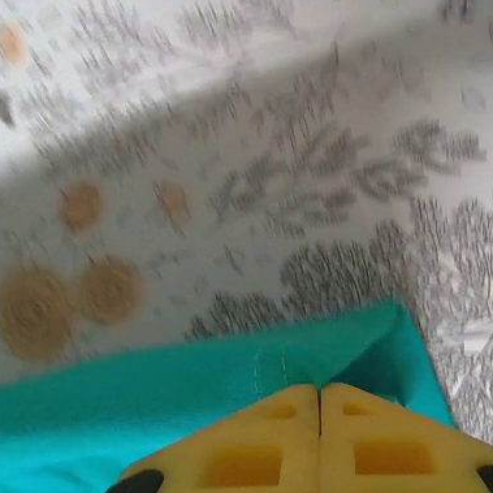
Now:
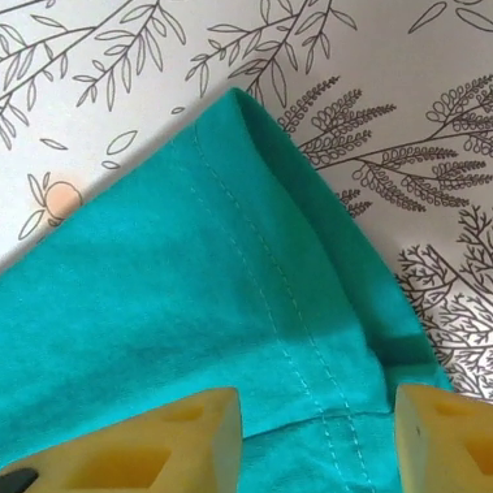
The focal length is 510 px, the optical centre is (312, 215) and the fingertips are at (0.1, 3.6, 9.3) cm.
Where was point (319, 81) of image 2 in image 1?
[327, 126]
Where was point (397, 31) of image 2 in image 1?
[372, 98]
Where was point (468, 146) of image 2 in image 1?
[413, 162]
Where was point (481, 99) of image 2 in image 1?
[420, 134]
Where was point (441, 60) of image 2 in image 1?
[396, 113]
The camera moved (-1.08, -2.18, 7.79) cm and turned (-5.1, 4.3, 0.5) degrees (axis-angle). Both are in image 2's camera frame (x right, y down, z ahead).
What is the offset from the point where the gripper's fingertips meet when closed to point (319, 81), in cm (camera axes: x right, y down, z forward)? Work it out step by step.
In image 1: (327, 126)
Lens distortion: small
Without the rotation = (327, 126) rotated by (5.1, -4.3, -0.5) degrees = (288, 78)
Shift in x = 288 − 319 = -31 px
Pixels from centre = 288 − 312 = -24 px
Depth = (focal length × move right − pixels from centre × move ahead) ÷ shift = (510 × (-1.08) − (-24) × 7.79) ÷ (-31) = (-550.8 − (-186.96)) ÷ (-31) = -363.84 ÷ (-31) = 11.7 cm
Right of the camera = (x − centre x) × depth ÷ focal length = (319 − 312) × 11.7 ÷ 510 = 0.2 cm
Down from the camera = (y − centre y) × depth ÷ focal length = (81 − 215) × 11.7 ÷ 510 = -3.1 cm
From the fingertips = (right, down, depth) − fingertips = (0.2, -3.1, 11.7) − (0.1, 3.6, 9.3) = (0.1, -6.7, 2.4) cm
Between the fingers? no
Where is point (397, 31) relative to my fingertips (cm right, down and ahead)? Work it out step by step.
In image 1: (372, 98)
Lens distortion: small
Without the rotation = (372, 98) rotated by (5.1, -4.3, -0.5) degrees = (333, 50)
Shift in x = 333 − 397 = -64 px
Pixels from centre = 333 − 312 = 21 px
Depth = (focal length × move right − pixels from centre × move ahead) ÷ shift = (510 × (-1.08) − 21 × 7.79) ÷ (-64) = (-550.8 − 163.59) ÷ (-64) = -714.39 ÷ (-64) = 11.2 cm
Right of the camera = (x − centre x) × depth ÷ focal length = (397 − 312) × 11.2 ÷ 510 = 1.9 cm
Down from the camera = (y − centre y) × depth ÷ focal length = (31 − 215) × 11.2 ÷ 510 = -4.0 cm
From the fingertips = (right, down, depth) − fingertips = (1.9, -4.0, 11.2) − (0.1, 3.6, 9.3) = (1.8, -7.6, 1.9) cm
Between the fingers? no
